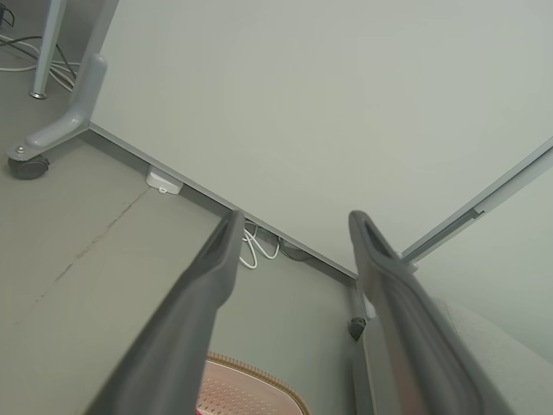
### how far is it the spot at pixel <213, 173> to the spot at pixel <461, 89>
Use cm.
63.7 centimeters

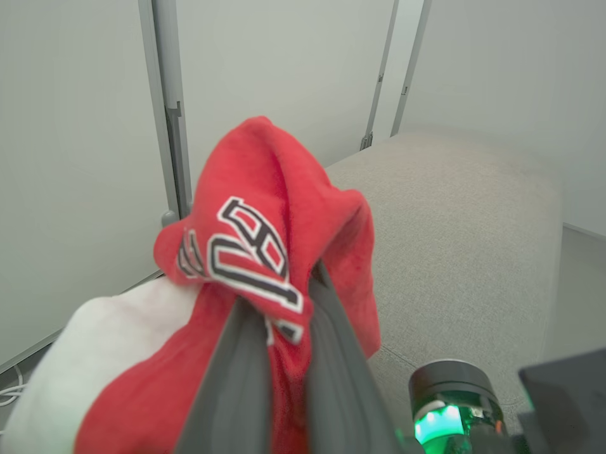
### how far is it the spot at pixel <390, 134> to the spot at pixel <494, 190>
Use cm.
80.0 centimeters

